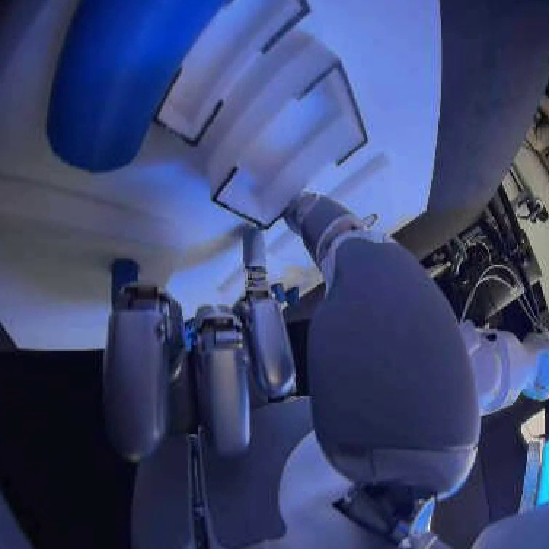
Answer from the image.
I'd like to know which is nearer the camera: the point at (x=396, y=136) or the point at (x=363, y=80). the point at (x=363, y=80)
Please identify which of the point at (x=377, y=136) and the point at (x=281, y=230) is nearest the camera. the point at (x=377, y=136)
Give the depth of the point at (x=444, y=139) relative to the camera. 11.3 cm
